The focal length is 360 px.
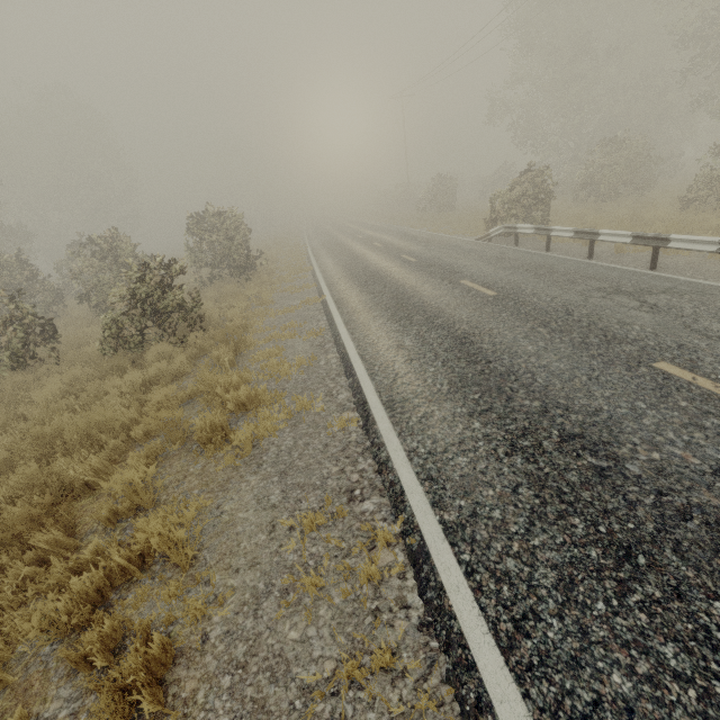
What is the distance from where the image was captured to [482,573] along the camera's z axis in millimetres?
2742

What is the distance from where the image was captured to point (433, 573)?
2848mm

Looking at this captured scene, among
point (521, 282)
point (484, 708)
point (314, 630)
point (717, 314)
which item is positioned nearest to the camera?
point (484, 708)

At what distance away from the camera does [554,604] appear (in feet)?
8.02

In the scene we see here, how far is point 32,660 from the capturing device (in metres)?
2.92

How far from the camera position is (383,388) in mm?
5543

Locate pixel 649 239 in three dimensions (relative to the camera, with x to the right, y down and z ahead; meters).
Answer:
(6.93, -2.89, 8.62)

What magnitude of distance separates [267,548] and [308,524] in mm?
448

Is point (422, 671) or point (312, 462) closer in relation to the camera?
point (422, 671)

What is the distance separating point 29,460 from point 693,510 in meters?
8.09

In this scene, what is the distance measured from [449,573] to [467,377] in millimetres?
2991

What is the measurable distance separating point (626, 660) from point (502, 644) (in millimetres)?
678

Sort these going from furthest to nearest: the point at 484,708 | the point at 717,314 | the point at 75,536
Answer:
the point at 717,314, the point at 75,536, the point at 484,708

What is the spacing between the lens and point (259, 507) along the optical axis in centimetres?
397

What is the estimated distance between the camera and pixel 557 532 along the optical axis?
289 cm

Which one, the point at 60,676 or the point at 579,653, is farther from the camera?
the point at 60,676

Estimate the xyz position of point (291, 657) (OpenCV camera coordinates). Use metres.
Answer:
(-0.49, 2.15, 2.60)

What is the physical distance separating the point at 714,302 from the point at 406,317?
543 cm

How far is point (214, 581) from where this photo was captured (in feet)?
10.6

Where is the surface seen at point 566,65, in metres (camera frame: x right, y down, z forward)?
(12.88, -18.35, 22.45)

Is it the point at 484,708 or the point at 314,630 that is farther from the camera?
the point at 314,630

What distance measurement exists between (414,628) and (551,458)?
204 cm

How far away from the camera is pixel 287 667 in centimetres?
255
